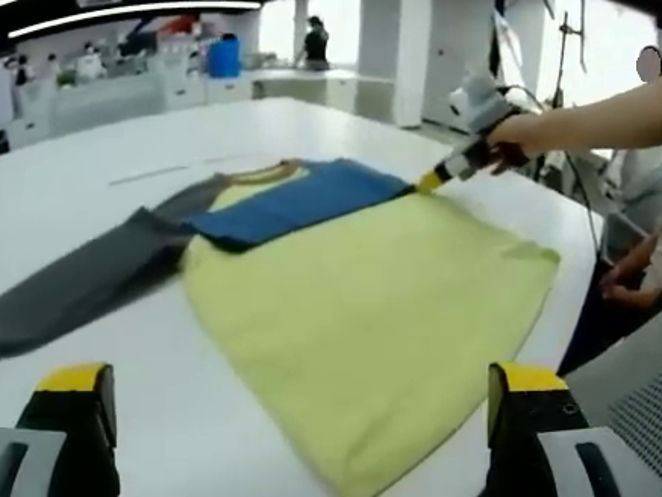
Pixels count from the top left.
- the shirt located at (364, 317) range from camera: 25 centimetres
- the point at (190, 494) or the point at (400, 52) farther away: the point at (400, 52)
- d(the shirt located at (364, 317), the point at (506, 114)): 34 centimetres
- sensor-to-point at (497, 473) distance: 6 centimetres
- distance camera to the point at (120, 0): 363 centimetres
